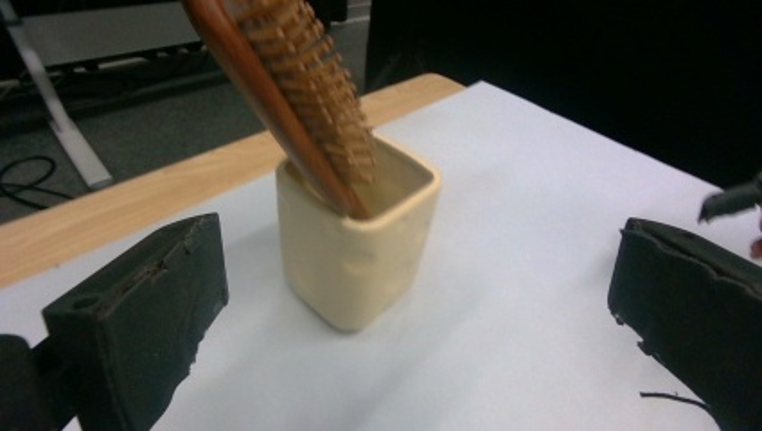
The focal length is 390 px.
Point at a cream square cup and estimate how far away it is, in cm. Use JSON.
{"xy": [351, 257], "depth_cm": 22.0}
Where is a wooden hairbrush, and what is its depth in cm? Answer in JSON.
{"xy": [268, 42], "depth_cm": 14.1}
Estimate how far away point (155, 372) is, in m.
0.065
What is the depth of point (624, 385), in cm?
27.7
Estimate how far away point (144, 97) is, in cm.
164.8
